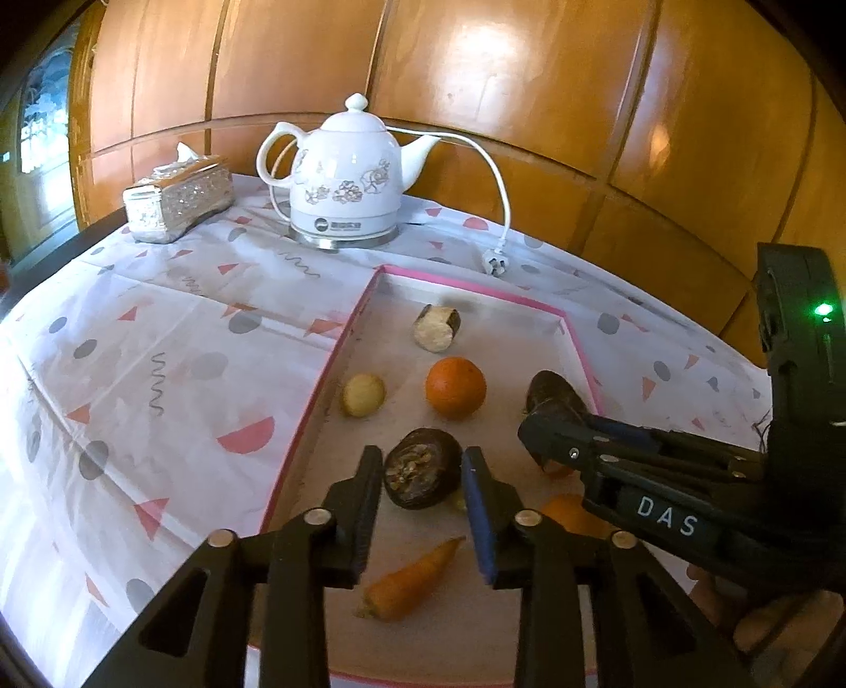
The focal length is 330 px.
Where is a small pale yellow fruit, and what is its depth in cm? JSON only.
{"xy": [364, 396], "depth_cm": 18.8}
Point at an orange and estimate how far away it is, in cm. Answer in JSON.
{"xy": [456, 388], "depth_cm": 19.1}
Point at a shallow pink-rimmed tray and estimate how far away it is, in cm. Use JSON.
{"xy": [459, 287], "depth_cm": 29.7}
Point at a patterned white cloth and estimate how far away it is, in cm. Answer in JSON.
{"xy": [158, 344], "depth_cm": 21.1}
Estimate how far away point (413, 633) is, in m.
0.114
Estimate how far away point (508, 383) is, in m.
0.247
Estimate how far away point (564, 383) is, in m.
0.217
